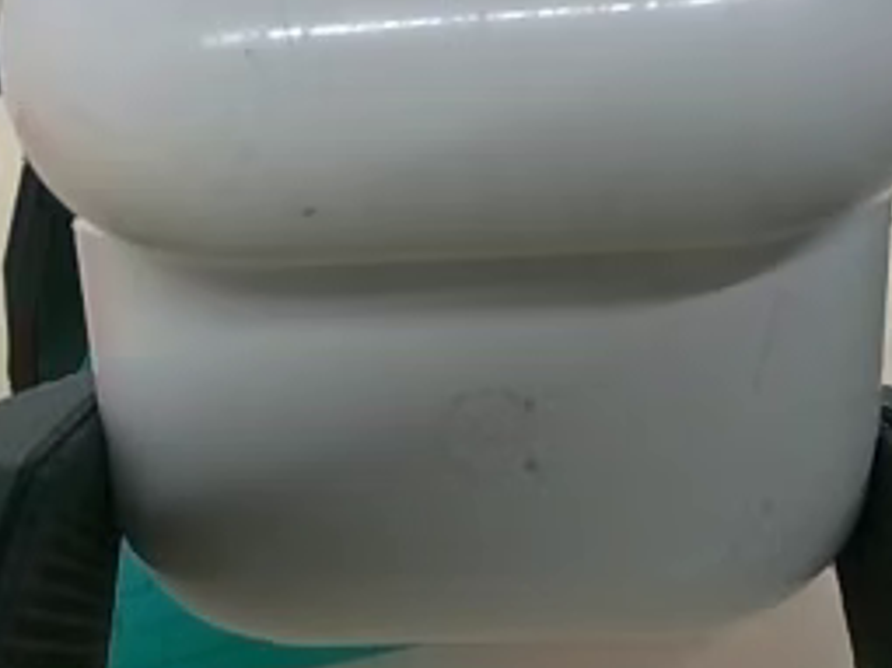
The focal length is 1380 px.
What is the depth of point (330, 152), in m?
0.07
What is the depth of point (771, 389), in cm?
8.2
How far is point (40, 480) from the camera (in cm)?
7.9
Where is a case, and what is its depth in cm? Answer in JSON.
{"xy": [491, 225], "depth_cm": 7.6}
